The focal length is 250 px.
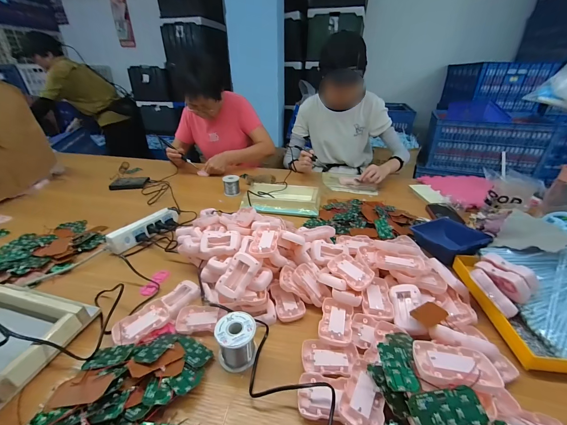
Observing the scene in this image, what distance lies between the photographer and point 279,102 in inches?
91.89

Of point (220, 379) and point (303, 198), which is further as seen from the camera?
point (303, 198)

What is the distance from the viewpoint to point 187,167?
3.546ft

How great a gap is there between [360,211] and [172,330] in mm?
583

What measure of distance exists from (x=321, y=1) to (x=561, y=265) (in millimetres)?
2555

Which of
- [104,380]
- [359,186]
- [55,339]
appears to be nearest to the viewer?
[104,380]

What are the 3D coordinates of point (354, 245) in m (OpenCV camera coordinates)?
(0.170, 0.079, 0.603)

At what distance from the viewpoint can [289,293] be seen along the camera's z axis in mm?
513

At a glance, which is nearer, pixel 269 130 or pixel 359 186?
pixel 359 186

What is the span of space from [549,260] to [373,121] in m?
0.77

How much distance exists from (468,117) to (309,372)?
2155 mm

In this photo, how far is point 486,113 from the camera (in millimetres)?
1787

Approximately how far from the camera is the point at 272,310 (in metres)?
0.47

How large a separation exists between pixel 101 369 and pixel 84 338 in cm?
12.0

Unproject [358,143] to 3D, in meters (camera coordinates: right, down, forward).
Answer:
(0.340, -0.312, 1.140)

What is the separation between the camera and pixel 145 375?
0.36m

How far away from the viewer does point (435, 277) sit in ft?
1.69

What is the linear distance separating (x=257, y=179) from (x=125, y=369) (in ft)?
2.40

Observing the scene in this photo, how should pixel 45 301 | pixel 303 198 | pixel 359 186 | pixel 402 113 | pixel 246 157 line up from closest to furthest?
pixel 45 301 < pixel 303 198 < pixel 359 186 < pixel 246 157 < pixel 402 113

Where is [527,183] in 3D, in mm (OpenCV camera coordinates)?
(677, -79, 697)

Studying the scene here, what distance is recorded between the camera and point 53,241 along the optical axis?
25.46 inches

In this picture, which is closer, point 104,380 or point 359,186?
point 104,380

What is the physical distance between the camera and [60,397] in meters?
0.34
